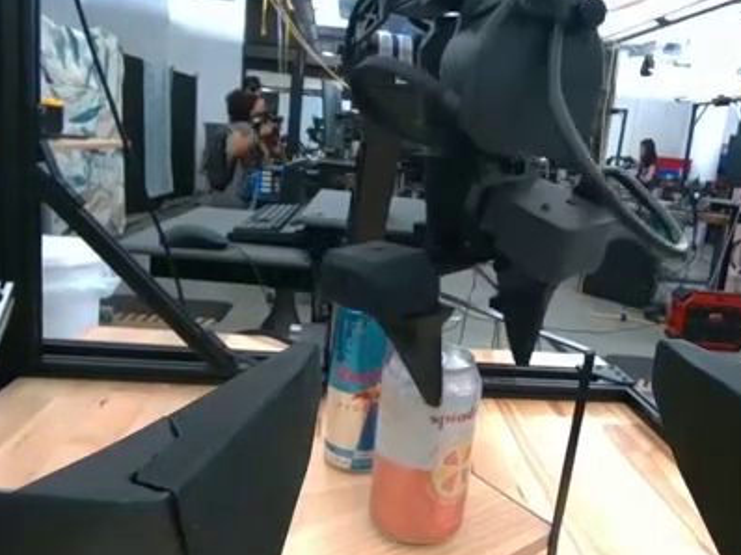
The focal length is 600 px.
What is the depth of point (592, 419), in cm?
73.3
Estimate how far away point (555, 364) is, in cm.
87.8
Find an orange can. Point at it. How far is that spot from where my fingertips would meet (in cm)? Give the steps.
Where the fingertips would meet: pixel (495, 362), depth ≈ 10.9 cm
Orange can: pixel (423, 433), depth ≈ 38.1 cm
Forward = object depth - fingertip depth = 38.1 - 10.9 = 27.2 cm
Right of the fingertips ≈ -1.9 cm
Down from the fingertips ≈ 9.1 cm
Straight-line distance = √(forward² + right² + down²) = √(27.2² + (-1.9)² + 9.1²) = 28.7 cm
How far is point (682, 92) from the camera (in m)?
5.320
